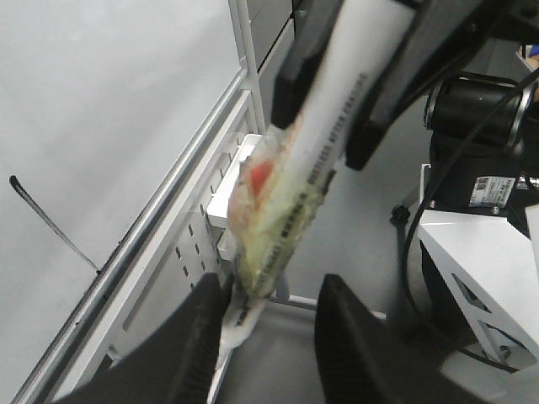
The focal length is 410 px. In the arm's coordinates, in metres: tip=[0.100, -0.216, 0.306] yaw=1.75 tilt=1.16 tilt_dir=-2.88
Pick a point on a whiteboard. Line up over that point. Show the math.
Whiteboard: pixel (111, 83)
Where the gripper would land: (268, 303)
Gap right in the picture ≈ -0.156 m
Gap up in the picture ≈ 0.274 m
Picture right, in the arm's axes = (cos(yaw), sin(yaw)) = (cos(1.75), sin(1.75)) = (-0.178, 0.984)
Picture up, in the arm's axes = (-sin(yaw), cos(yaw)) = (-0.984, -0.178)
Move = gap right × picture right + gap up × picture up = -0.156 × (-0.178, 0.984) + 0.274 × (-0.984, -0.178) = (-0.242, -0.202) m
New position = tip + move = (0.100, -0.216) + (-0.242, -0.202) = (-0.142, -0.418) m
Length of the move = √((-0.242)² + (-0.202)²) = 0.315 m
Already lined up (within 0.02 m)? 0.315 ≥ 0.02, so no
